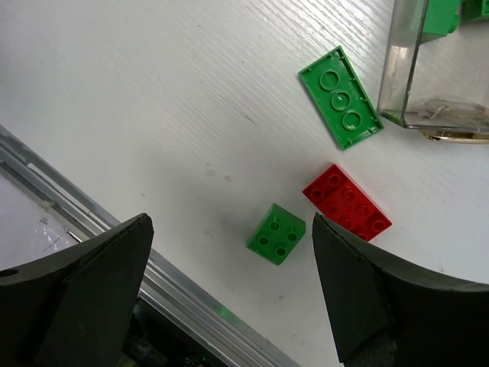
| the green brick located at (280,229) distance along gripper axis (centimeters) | 4.2 |
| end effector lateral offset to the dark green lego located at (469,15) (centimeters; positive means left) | -14.3 |
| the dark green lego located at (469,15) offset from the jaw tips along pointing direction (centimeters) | 11.6 |
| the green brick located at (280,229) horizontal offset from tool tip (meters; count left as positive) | -0.034 |
